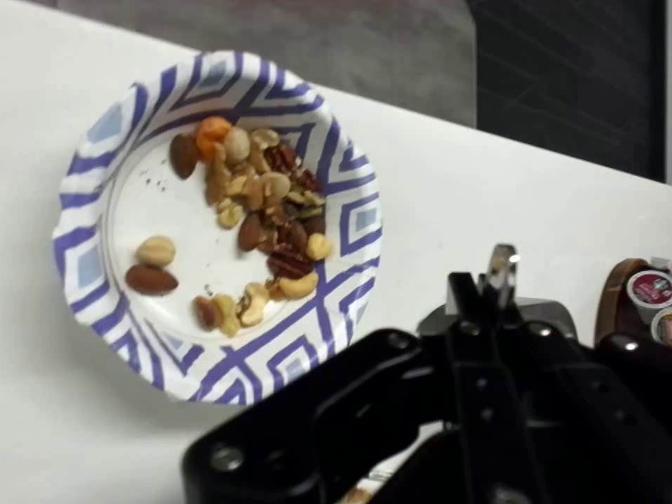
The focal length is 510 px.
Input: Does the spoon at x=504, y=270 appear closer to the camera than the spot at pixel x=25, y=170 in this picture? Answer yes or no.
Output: yes
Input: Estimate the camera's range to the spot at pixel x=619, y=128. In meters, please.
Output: approx. 2.827 meters
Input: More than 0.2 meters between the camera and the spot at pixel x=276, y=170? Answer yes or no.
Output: yes
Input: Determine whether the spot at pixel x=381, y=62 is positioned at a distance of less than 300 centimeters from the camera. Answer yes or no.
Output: yes
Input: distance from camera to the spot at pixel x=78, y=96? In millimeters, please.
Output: approx. 210 millimeters
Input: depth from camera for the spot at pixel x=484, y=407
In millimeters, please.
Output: approx. 90 millimeters
